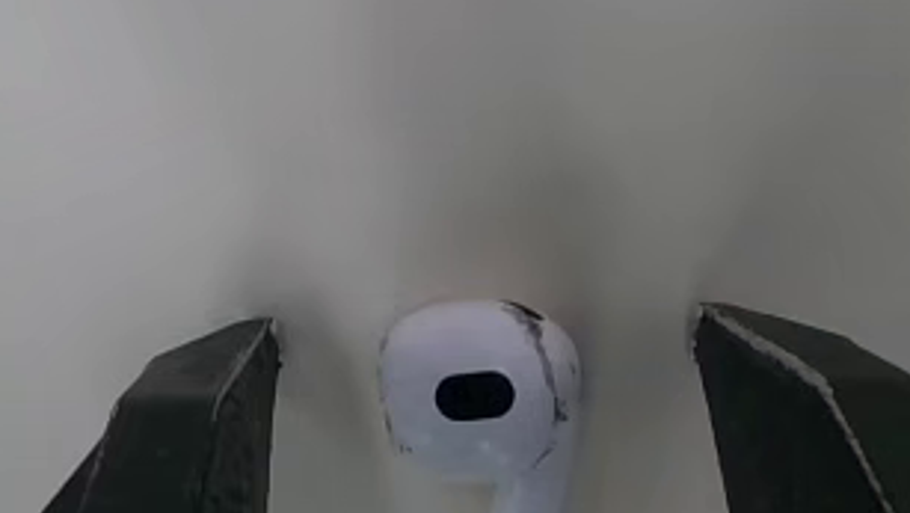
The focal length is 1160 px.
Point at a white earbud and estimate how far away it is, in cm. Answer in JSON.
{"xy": [475, 372], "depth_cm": 10.2}
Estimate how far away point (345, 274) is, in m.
0.105
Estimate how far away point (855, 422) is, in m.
0.073
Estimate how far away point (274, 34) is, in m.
0.098
